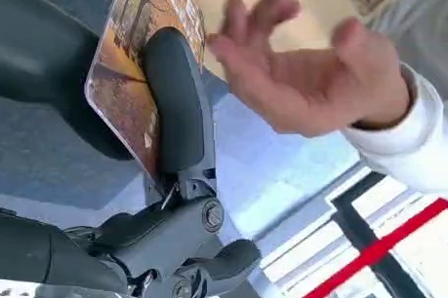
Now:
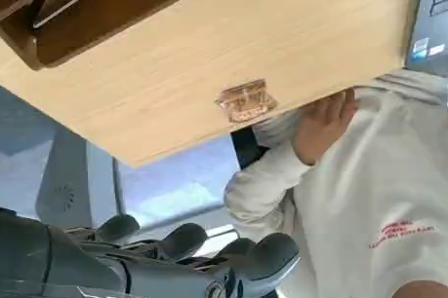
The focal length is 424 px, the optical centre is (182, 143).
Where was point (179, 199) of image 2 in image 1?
[266, 205]
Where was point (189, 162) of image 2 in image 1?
[266, 160]
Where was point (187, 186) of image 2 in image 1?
[271, 188]
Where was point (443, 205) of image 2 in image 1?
out of view
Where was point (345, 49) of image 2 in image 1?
out of view
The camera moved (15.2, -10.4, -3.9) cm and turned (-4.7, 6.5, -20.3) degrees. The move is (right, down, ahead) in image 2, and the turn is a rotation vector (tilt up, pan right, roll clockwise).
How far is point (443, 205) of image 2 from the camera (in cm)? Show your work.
Same point in image 1: out of view, so can't triangulate
Depth ≈ 81.4 cm
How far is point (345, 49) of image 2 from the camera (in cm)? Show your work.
Same point in image 1: out of view, so can't triangulate
Depth ≈ 51.3 cm
